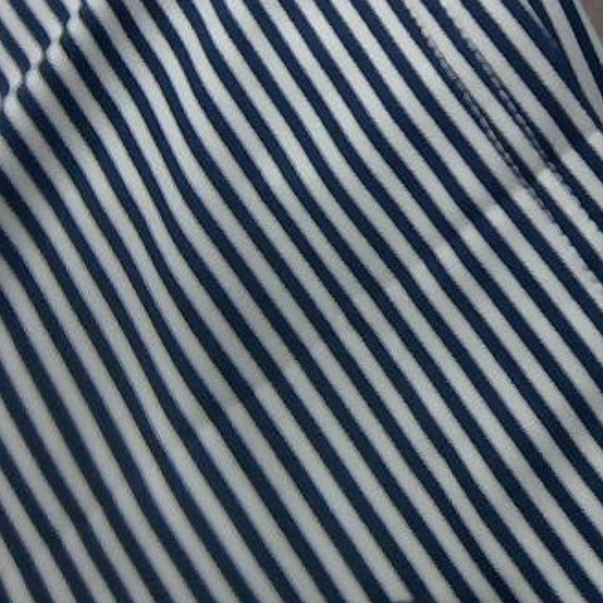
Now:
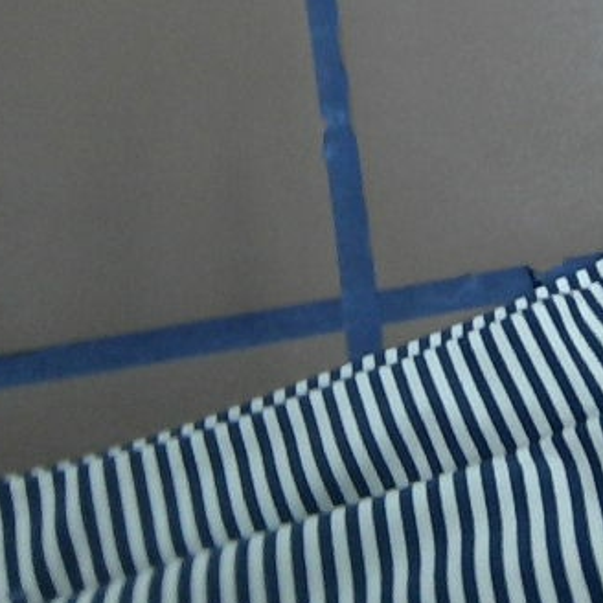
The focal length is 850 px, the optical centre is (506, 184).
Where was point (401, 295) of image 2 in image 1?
out of view
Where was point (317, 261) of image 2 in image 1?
out of view
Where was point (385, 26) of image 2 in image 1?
out of view
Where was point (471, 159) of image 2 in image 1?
out of view
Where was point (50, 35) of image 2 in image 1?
out of view
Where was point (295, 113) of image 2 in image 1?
out of view
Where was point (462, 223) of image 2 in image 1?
out of view
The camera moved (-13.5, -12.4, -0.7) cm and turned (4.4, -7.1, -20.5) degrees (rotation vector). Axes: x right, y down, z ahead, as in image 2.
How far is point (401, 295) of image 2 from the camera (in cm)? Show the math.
In image 1: out of view, so can't triangulate
Depth by eye ≈ 23.5 cm
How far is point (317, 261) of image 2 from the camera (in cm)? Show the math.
In image 1: out of view, so can't triangulate
Depth by eye ≈ 24.0 cm
